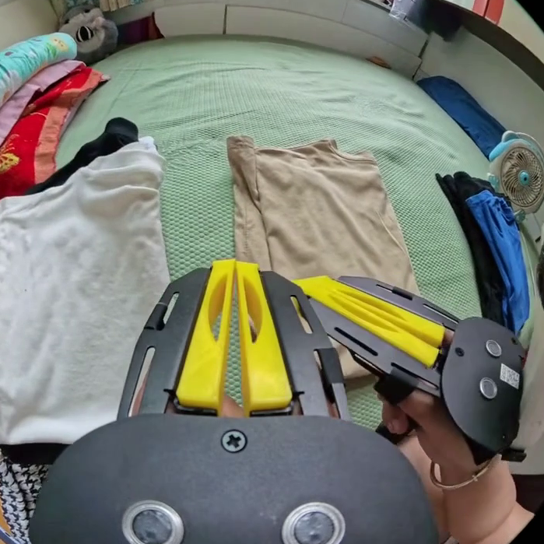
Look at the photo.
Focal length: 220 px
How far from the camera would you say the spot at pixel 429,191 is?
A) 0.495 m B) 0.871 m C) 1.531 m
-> A
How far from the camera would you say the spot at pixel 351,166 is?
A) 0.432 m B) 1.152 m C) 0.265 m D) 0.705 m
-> A
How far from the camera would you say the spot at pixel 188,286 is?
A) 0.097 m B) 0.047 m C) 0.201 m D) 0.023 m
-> A
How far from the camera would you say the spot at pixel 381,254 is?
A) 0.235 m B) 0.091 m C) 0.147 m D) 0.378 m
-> D
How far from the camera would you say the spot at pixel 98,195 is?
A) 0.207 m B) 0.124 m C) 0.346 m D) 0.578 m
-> A
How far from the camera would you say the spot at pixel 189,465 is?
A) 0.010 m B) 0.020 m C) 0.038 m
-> C
